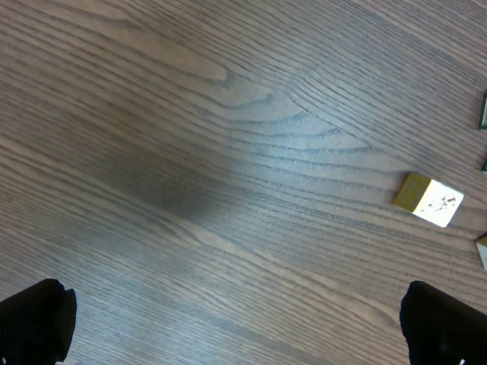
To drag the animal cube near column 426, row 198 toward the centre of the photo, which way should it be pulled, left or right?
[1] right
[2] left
2
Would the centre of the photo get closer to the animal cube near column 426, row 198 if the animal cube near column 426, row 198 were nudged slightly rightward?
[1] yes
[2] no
2
